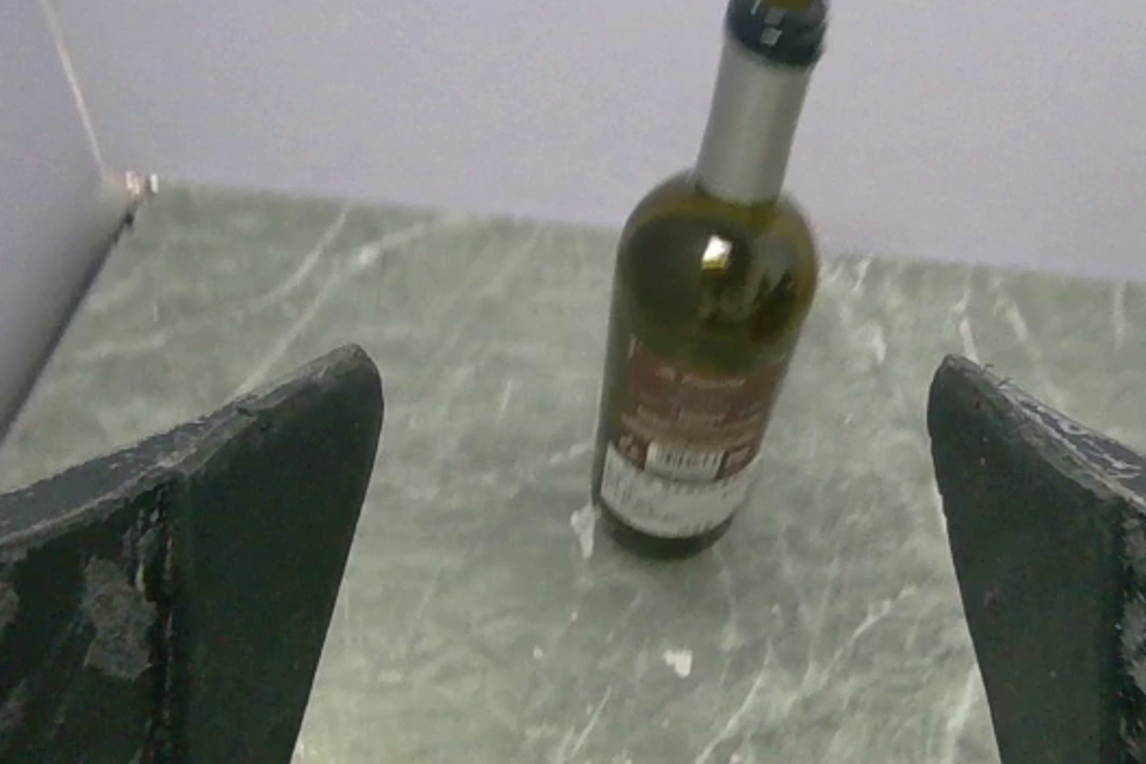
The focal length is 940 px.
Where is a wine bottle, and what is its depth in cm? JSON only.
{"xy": [710, 309], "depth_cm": 32.1}
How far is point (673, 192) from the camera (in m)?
0.324
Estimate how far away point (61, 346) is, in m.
0.480
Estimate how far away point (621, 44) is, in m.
0.515
